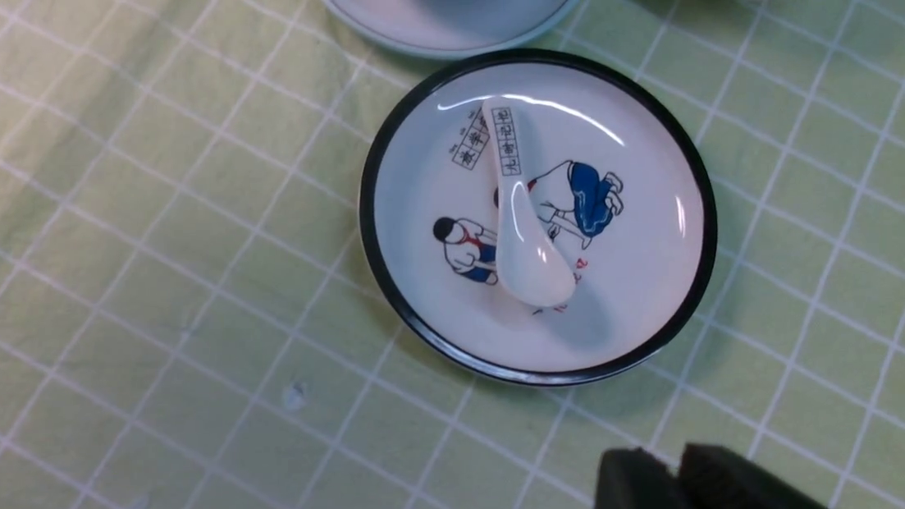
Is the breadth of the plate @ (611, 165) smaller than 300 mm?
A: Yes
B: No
A
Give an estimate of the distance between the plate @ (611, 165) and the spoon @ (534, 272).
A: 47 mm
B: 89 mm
B
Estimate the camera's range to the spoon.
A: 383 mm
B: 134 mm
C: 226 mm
A
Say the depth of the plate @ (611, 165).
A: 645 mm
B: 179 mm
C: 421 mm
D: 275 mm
C
